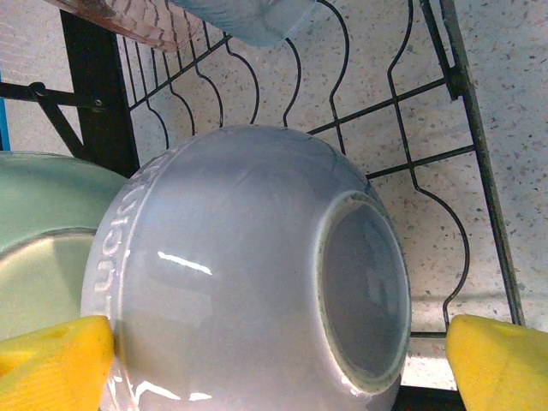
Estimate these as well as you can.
**Question:** Tell me which way, left or right, the TCP should go for the rack at (107, 145).
**Answer:** left

**Question:** tcp to the rack at (107, 145) along the approach axis, how far
I need it in centimeters.
**Answer:** 23.4 centimetres

